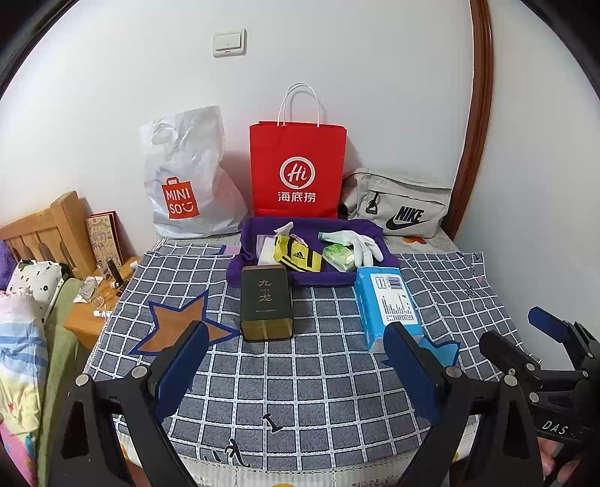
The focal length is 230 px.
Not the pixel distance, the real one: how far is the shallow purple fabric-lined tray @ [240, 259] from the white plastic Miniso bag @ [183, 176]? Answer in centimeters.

21.9

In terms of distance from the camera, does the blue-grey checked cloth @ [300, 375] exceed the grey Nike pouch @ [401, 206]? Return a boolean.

False

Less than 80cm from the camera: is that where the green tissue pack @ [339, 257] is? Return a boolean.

True

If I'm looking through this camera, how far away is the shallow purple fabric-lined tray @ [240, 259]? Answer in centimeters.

45.5

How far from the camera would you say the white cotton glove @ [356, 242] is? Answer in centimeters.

48.4

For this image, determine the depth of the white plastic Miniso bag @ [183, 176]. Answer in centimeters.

42.7

